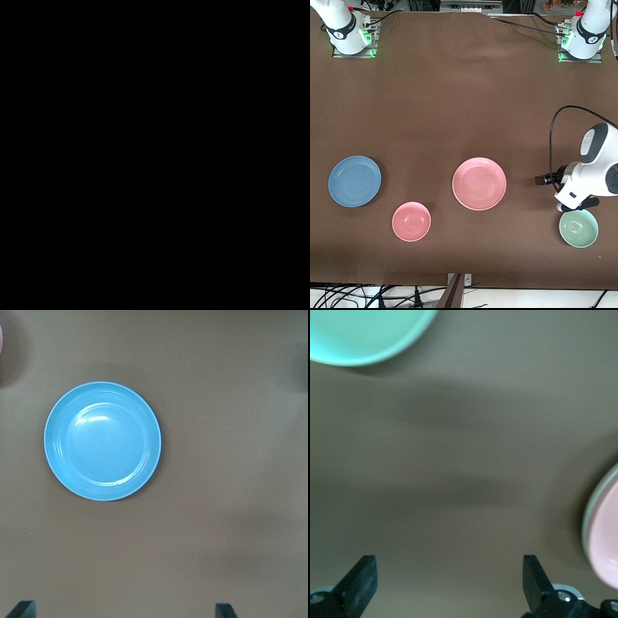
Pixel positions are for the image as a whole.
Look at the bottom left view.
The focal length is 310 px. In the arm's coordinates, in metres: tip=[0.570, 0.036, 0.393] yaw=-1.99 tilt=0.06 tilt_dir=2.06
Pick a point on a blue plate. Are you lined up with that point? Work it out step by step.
Blue plate: pixel (103, 442)
Spot straight below the gripper: (148, 497)
Error right in the image ~ -0.078 m
Error up in the image ~ 0.099 m
Image right, in the arm's axes = (cos(yaw), sin(yaw)) = (cos(-1.99), sin(-1.99)) = (-0.407, -0.913)
Image up, in the arm's axes = (-sin(yaw), cos(yaw)) = (0.913, -0.407)
Move = error right * image right + error up * image up = -0.078 * (-0.407, -0.913) + 0.099 * (0.913, -0.407) = (0.122, 0.031) m
Target = tip + move = (0.570, 0.036) + (0.122, 0.031) = (0.692, 0.067) m
Distance to move = sqrt(0.122**2 + 0.031**2) = 0.126 m
Lined up (within 0.02 m)? 0.126 >= 0.02, so no
